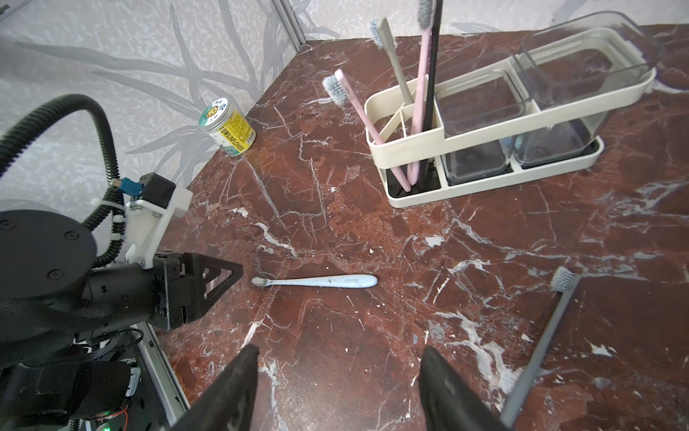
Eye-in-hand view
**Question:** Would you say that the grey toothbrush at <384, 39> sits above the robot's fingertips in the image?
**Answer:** yes

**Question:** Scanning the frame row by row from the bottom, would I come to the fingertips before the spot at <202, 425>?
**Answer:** no

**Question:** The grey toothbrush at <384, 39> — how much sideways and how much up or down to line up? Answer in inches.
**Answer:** 1.5 to the right; 4.8 up

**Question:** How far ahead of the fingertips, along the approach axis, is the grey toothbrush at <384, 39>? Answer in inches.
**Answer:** 7.1

